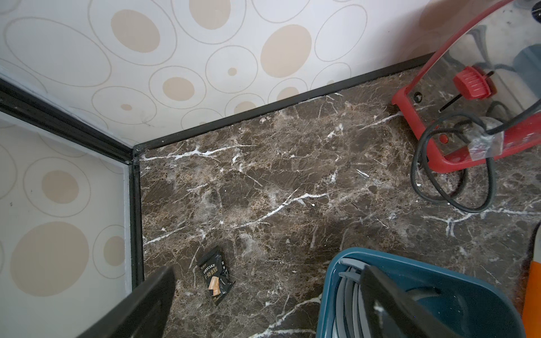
distance from fingertips to the small black snack packet seen at column 215, row 271 in centimeters? Just the number. Answer: 29.1
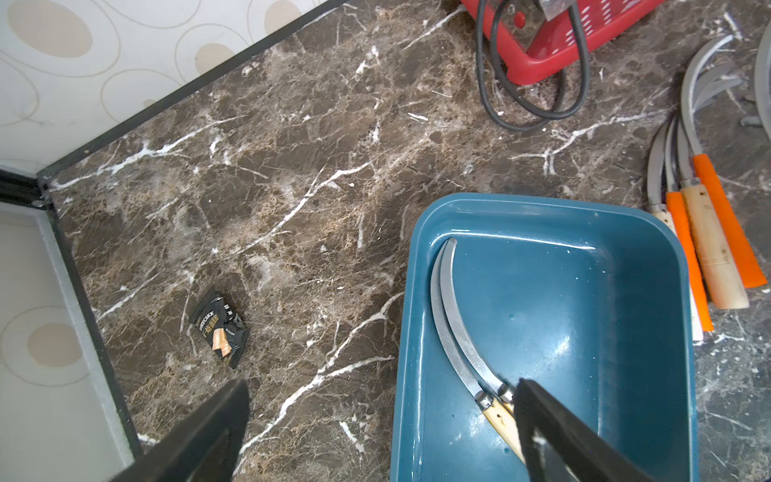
distance from fingertips to the small black snack packet seen at column 218, row 322 in centimeters? Just the number. Answer: 28.2
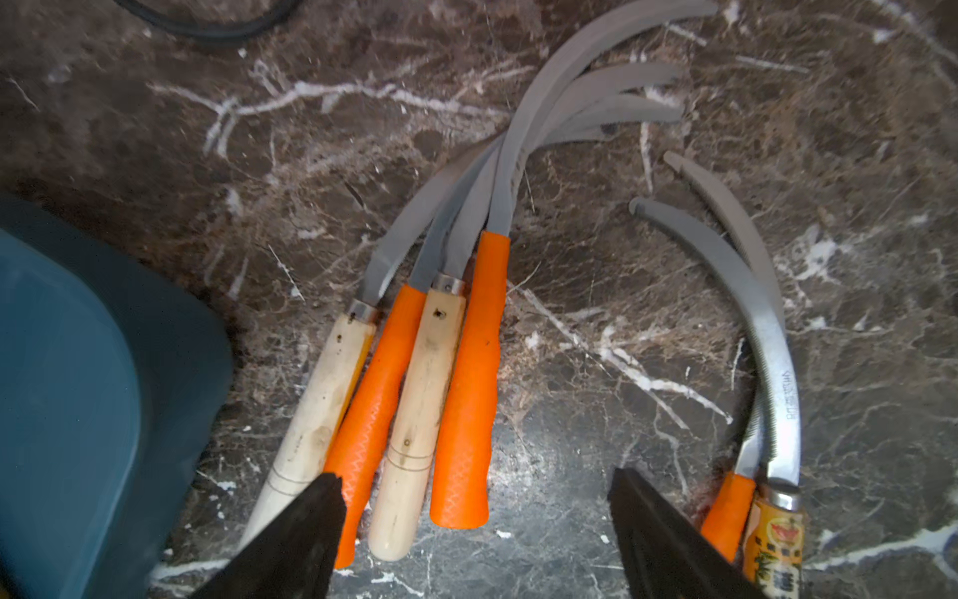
distance from fingertips to the orange-handled sickle seen at column 464, row 446 in centimeters? Just the number. Answer: 8.1
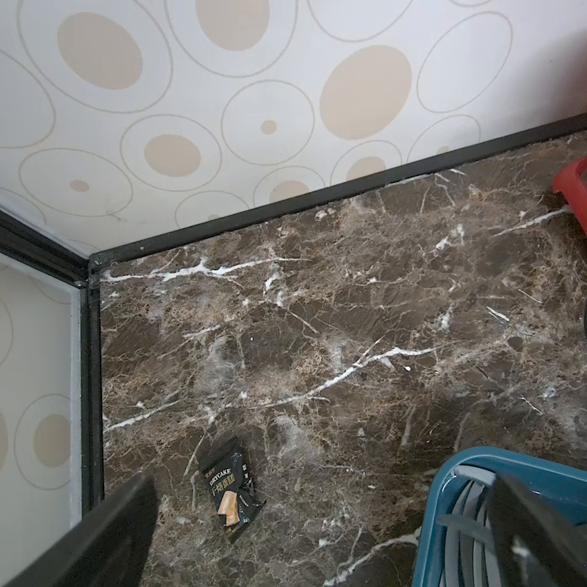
distance from fingertips to the black snack packet seen at column 225, row 468 in centimeters? Just the number. Answer: 29.2
